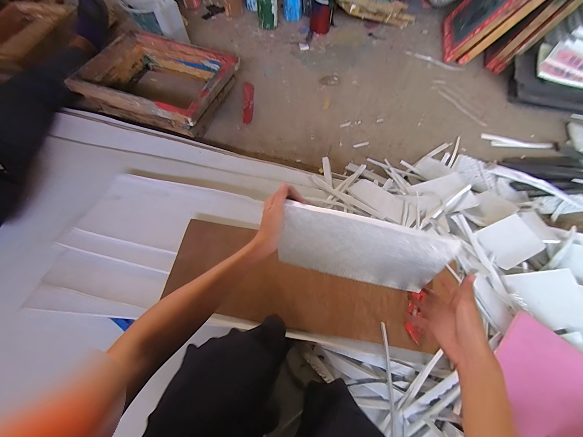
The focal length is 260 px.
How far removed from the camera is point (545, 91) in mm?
1023

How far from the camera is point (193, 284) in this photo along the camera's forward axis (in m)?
0.353

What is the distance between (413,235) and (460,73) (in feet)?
4.033

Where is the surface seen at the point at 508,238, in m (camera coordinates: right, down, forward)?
(0.565, 0.051, 0.671)

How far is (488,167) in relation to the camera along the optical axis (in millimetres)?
929

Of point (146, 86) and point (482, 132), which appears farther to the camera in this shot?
point (146, 86)

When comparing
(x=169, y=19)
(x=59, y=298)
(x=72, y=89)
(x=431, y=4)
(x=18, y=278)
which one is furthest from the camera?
(x=431, y=4)

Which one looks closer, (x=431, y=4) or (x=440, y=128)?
(x=440, y=128)

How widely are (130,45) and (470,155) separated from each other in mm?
1417

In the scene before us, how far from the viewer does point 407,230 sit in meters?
0.370

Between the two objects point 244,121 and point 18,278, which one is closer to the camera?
point 18,278

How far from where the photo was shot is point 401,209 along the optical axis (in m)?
0.729

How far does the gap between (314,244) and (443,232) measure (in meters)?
0.422

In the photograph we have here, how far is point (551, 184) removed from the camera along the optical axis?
86.7 centimetres

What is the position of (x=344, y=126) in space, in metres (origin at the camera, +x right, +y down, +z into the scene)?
(0.211, -0.371, 1.033)

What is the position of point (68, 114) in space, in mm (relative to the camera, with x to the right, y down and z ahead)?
(-822, -383, 951)

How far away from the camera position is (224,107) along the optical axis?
3.489 feet

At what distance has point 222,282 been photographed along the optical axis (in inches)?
14.51

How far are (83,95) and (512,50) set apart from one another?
68.59 inches

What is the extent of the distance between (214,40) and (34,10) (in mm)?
965

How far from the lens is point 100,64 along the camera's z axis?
0.975 m

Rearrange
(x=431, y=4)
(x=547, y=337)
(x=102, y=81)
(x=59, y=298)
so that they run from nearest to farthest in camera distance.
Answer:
(x=547, y=337) → (x=59, y=298) → (x=102, y=81) → (x=431, y=4)

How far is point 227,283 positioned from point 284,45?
1.343 meters
